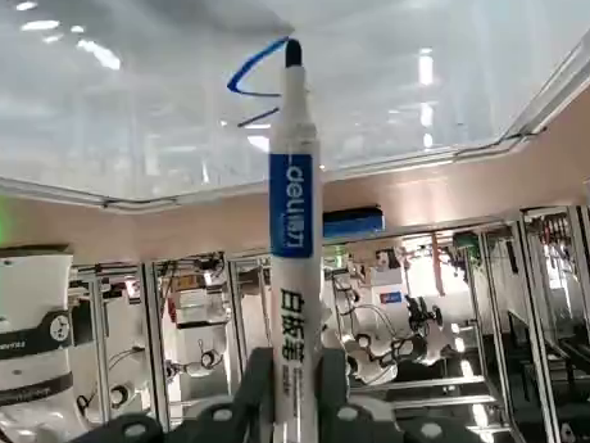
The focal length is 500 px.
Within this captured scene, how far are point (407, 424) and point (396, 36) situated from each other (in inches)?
4.32

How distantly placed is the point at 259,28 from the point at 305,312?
0.079 m

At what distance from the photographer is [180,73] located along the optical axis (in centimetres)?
16.3

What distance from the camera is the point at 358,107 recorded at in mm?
220

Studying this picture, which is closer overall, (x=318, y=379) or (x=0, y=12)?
(x=0, y=12)

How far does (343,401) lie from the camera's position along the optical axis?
4.55 inches

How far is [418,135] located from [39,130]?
0.626ft

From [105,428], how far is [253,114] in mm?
140

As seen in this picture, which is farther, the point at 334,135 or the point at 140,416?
the point at 334,135

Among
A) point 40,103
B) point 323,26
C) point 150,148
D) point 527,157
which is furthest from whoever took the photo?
point 527,157

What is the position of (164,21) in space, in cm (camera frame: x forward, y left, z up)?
(12.8, 3.3, 5.1)

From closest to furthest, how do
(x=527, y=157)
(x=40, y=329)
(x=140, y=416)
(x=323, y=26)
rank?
(x=140, y=416) → (x=323, y=26) → (x=527, y=157) → (x=40, y=329)

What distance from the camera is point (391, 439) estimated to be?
105 mm

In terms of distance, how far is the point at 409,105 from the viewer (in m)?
0.225

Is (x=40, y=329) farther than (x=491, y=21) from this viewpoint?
Yes

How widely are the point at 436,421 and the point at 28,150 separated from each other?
0.680 feet

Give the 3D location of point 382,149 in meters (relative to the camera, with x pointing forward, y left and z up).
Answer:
(0.306, -0.055, 0.045)

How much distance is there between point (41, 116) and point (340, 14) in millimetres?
120

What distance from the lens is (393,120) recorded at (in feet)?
0.802

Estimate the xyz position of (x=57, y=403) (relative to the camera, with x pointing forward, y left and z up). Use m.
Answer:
(0.742, 0.343, -0.263)

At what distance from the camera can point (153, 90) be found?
0.574 feet

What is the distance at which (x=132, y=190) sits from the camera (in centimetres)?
34.4

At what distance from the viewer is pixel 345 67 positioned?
17.2 cm
